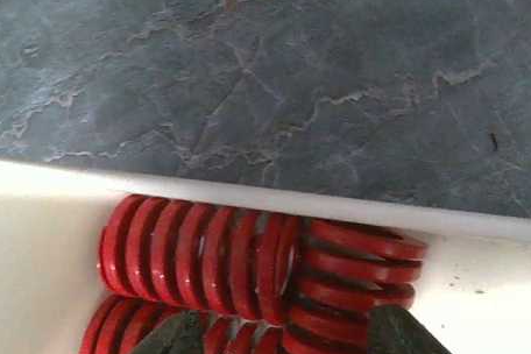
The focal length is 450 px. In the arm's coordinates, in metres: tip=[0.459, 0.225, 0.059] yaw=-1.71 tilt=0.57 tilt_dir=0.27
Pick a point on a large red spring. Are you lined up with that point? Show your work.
Large red spring: pixel (199, 255)
Where the gripper would land: (288, 318)
Error right in the image ≈ -0.022 m
Error up in the image ≈ 0.014 m
Image right, in the arm's axes = (cos(yaw), sin(yaw)) = (cos(-1.71), sin(-1.71)) = (-0.139, -0.990)
Image up, in the arm's axes = (-sin(yaw), cos(yaw)) = (0.990, -0.139)
Move = error right * image right + error up * image up = -0.022 * (-0.139, -0.990) + 0.014 * (0.990, -0.139) = (0.017, 0.020) m
Target = tip + move = (0.459, 0.225) + (0.017, 0.020) = (0.476, 0.245) m
Length of the move = sqrt(0.017^2 + 0.020^2) = 0.026 m
Lined up (within 0.02 m)? 0.026 >= 0.02, so no
